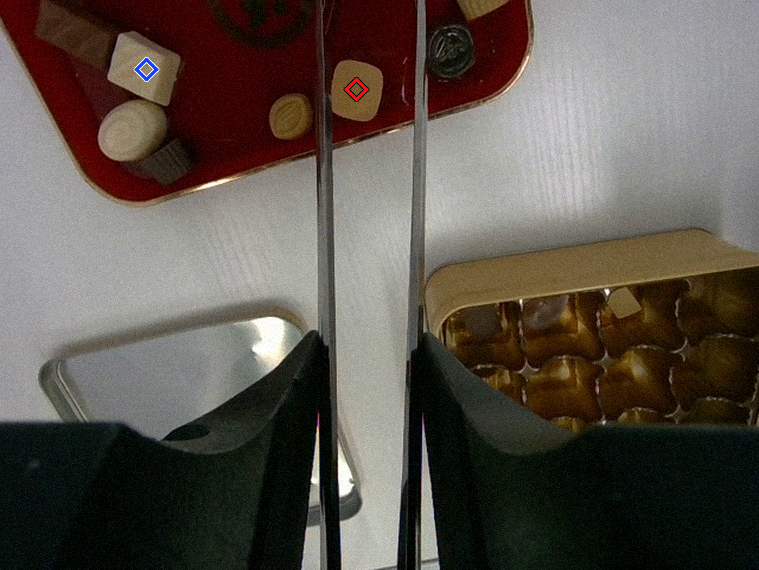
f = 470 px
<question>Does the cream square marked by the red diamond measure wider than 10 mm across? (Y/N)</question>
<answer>Y</answer>
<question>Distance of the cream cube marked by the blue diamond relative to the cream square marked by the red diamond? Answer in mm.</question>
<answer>103</answer>
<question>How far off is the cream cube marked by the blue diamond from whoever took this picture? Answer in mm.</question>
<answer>225</answer>
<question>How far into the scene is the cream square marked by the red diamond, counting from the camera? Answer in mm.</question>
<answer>232</answer>
